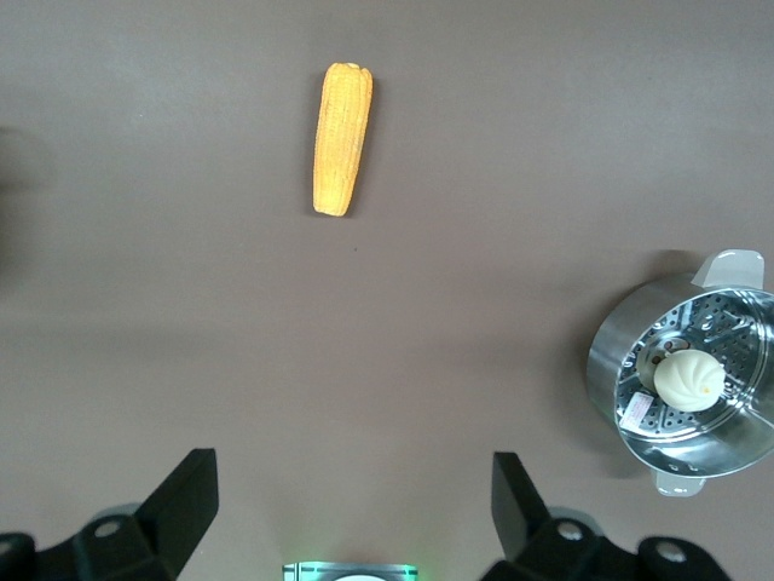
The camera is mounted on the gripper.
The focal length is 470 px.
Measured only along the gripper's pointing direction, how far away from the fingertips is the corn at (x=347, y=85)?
13.0 in.
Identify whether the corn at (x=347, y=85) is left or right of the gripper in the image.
Left.
